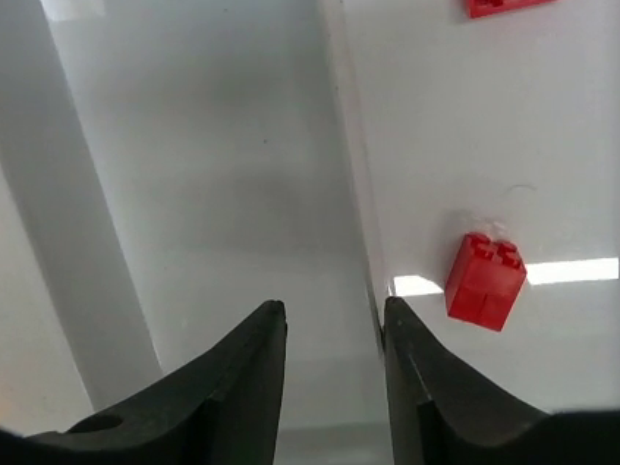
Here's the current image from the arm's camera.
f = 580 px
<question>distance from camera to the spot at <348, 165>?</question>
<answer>Around 16.1 centimetres.</answer>
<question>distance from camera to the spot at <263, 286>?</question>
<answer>Around 18.1 centimetres.</answer>
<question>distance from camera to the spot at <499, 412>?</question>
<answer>Around 7.3 centimetres.</answer>
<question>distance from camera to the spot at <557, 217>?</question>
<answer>Around 15.9 centimetres.</answer>
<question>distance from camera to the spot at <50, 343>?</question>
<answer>Around 21.4 centimetres.</answer>
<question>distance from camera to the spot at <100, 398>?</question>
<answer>Around 18.1 centimetres.</answer>
